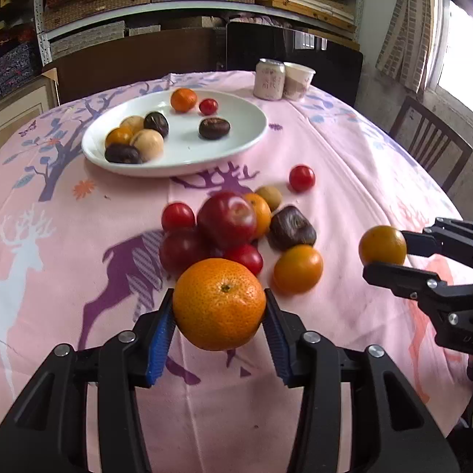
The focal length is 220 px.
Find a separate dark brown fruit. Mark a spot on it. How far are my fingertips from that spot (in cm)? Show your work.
Where the fingertips would meet: at (218, 298), depth ~ 13.1 cm
Separate dark brown fruit: at (291, 229), depth ~ 17.9 cm
Forward = object depth - fingertip depth = 17.9 - 13.1 = 4.8 cm
Right of the fingertips ~ 6.0 cm
Down from the fingertips ~ -4.4 cm
Straight-line distance = sqrt(forward**2 + right**2 + down**2) = sqrt(4.8**2 + 6.0**2 + (-4.4)**2) = 8.9 cm
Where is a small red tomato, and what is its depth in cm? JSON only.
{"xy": [301, 178], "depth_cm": 22.2}
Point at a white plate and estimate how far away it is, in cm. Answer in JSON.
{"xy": [188, 153], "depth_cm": 25.5}
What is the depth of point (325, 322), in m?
0.153
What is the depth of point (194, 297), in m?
0.092
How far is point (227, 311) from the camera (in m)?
0.089
